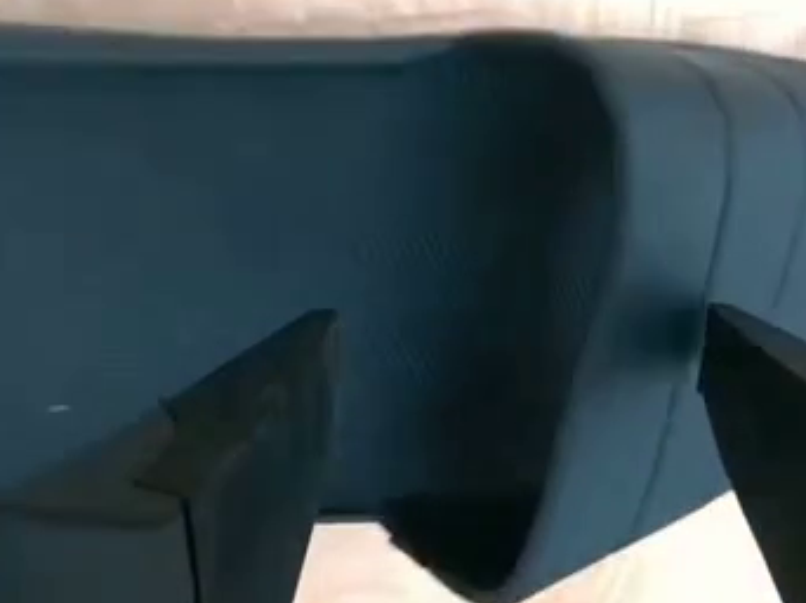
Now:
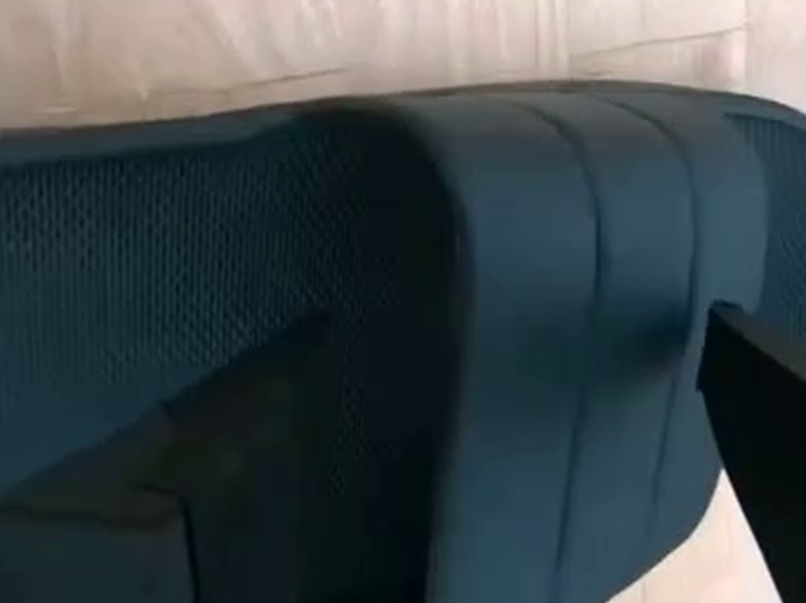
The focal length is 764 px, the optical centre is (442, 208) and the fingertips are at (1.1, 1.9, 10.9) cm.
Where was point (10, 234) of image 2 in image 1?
[195, 127]
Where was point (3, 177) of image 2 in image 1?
[194, 76]
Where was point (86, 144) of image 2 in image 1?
[265, 54]
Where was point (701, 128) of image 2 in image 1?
out of view
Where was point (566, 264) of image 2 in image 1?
[696, 223]
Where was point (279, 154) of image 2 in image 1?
[433, 80]
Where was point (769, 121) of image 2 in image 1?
out of view
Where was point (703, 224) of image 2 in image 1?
out of view
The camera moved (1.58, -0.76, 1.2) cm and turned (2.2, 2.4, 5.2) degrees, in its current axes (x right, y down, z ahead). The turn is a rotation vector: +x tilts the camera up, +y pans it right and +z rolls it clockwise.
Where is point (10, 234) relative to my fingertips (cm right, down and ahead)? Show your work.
In image 1: (195, 127)
Lens distortion: small
With the camera's turn undone = (195, 127) rotated by (-2.2, -2.4, -5.2) degrees = (155, 180)
Shift in x = 155 − 10 = 145 px
Pixels from centre = 155 − 442 = -287 px
Depth = (focal length × move right − pixels from centre × move ahead) / shift = (764 × 1.58 − (-287) × 1.2) / 145 = (1207.12 − (-344.4)) / 145 = 1551.52 / 145 = 10.7 cm
Right of the camera = (x − centre x) × depth / focal length = (10 − 442) × 10.7 / 764 = -6.1 cm
Down from the camera = (y − centre y) × depth / focal length = (234 − 208) × 10.7 / 764 = 0.4 cm
Offset = (right, down, depth) − fingertips = (-6.1, 0.4, 10.7) − (1.1, 1.9, 10.9) = (-7.2, -1.5, -0.2) cm
Between the fingers? no
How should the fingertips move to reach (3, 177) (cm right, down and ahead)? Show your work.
In image 1: (194, 76)
Lens distortion: small
With the camera's turn undone = (194, 76) rotated by (-2.2, -2.4, -5.2) degrees = (150, 129)
Shift in x = 150 − 3 = 147 px
Pixels from centre = 150 − 442 = -292 px
Depth = (focal length × move right − pixels from centre × move ahead) / shift = (764 × 1.58 − (-292) × 1.2) / 147 = (1207.12 − (-350.4)) / 147 = 1557.52 / 147 = 10.6 cm
Right of the camera = (x − centre x) × depth / focal length = (3 − 442) × 10.6 / 764 = -6.1 cm
Down from the camera = (y − centre y) × depth / focal length = (177 − 208) × 10.6 / 764 = -0.4 cm
Offset = (right, down, depth) − fingertips = (-6.1, -0.4, 10.6) − (1.1, 1.9, 10.9) = (-7.2, -2.3, -0.3) cm
Between the fingers? no
